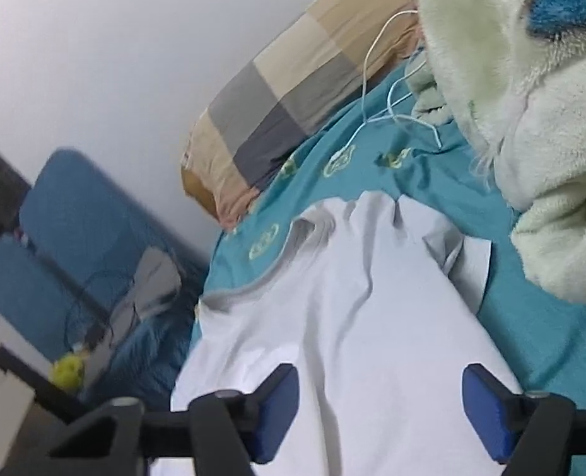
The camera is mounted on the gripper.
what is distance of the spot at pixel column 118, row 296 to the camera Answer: 143.8 cm
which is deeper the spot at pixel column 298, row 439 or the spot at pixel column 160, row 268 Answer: the spot at pixel column 160, row 268
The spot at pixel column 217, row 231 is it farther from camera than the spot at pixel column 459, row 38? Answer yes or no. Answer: yes
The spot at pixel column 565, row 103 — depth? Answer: 16.0 cm
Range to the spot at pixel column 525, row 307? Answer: 29.5 cm
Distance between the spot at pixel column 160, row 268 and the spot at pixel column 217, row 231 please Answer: 22.2 cm
